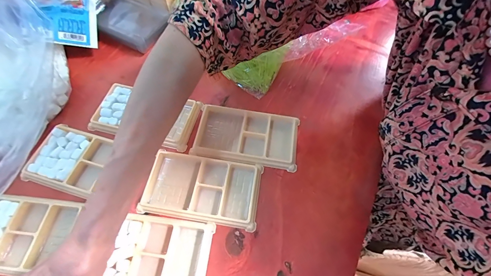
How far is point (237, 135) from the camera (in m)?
0.312
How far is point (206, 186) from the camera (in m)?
0.280
